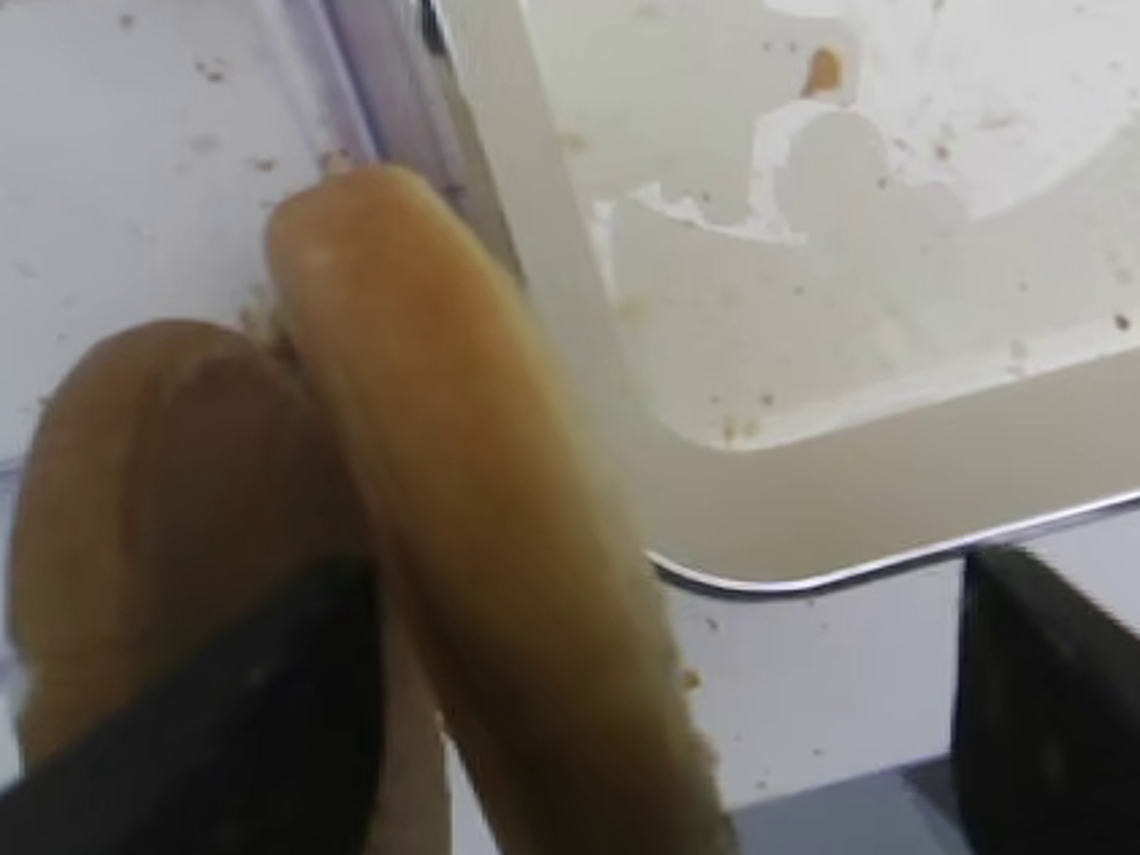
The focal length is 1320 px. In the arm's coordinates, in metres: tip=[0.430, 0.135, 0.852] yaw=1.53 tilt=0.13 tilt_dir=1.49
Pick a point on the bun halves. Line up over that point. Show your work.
Bun halves: at (472, 569)
Spot straight below the gripper: (672, 646)
Offset right in the image ≈ -0.018 m
Offset up in the image ≈ 0.016 m
Image right, in the arm's axes = (cos(yaw), sin(yaw)) = (cos(1.53), sin(1.53)) = (0.041, 0.999)
Image up, in the arm's axes = (-sin(yaw), cos(yaw)) = (-0.999, 0.041)
Move = offset right · image right + offset up · image up = -0.018 · (0.041, 0.999) + 0.016 · (-0.999, 0.041) = (-0.017, -0.017) m
Goal = tip + move = (0.430, 0.135) + (-0.017, -0.017) = (0.413, 0.118) m
Distance to move = √((-0.017)² + (-0.017)²) = 0.024 m
Lined up before moving (within 0.02 m)? 0.024 ≥ 0.02, so no
